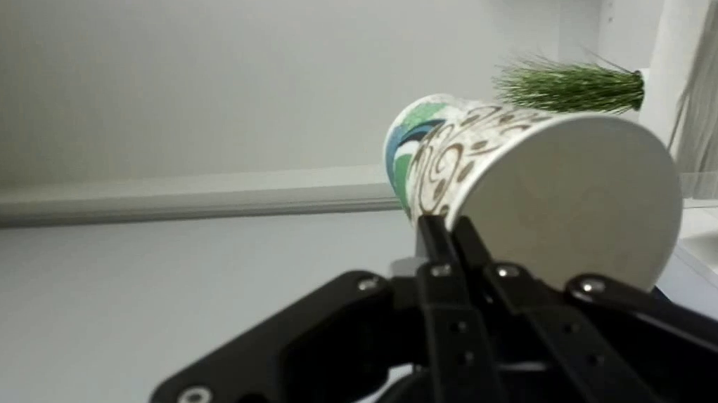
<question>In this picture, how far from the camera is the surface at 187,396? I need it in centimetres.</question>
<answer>8.5 cm</answer>
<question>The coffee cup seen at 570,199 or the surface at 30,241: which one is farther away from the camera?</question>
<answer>the surface at 30,241</answer>
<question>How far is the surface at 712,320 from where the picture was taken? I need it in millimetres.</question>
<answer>111 mm</answer>
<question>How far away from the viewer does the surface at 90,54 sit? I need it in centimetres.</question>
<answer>137.7 cm</answer>
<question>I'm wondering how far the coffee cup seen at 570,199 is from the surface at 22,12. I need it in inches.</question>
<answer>62.9 in</answer>
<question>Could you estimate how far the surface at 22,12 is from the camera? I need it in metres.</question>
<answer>1.356 m</answer>
